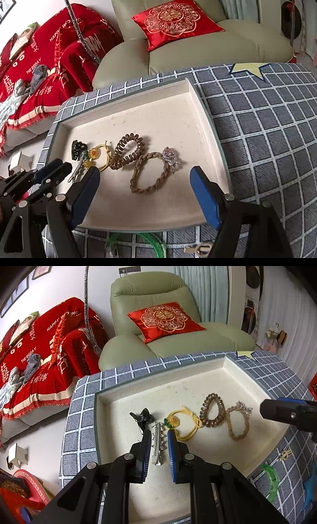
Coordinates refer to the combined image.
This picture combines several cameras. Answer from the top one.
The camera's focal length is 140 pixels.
| the cream tray near [125, 116] camera distance | 0.258 m. |
| the pale green armchair near [218, 49] z distance from camera | 0.470 m. |
| the pink-and-silver crystal ornament near [170, 156] camera distance | 0.184 m. |
| the grey checked cloth near [264, 135] depth (from camera) | 0.169 m. |
| deeper object, the red cushion near [176, 22] vs pixel [75, 154] | The red cushion near [176, 22]. |
| pixel [96, 161] vs pixel [234, 192] nearer | Pixel [234, 192]. |
| more distant: pixel [127, 172] or pixel [42, 64] | Pixel [42, 64]. |
| pixel [26, 96] camera range | 0.950 m. |
